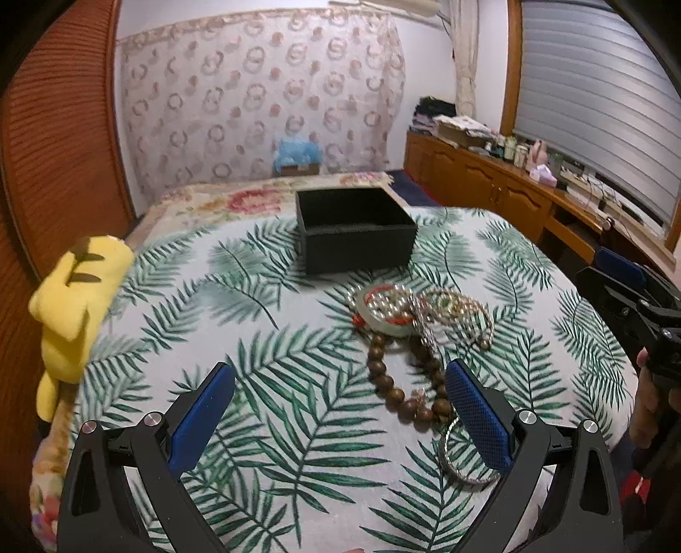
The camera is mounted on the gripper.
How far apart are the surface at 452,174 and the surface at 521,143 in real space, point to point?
Around 2.1 feet
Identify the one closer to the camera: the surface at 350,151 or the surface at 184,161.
The surface at 184,161
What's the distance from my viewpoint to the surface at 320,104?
Around 5.6 feet
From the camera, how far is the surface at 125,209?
Around 3.0 feet
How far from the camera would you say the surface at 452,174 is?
Around 5.4 feet
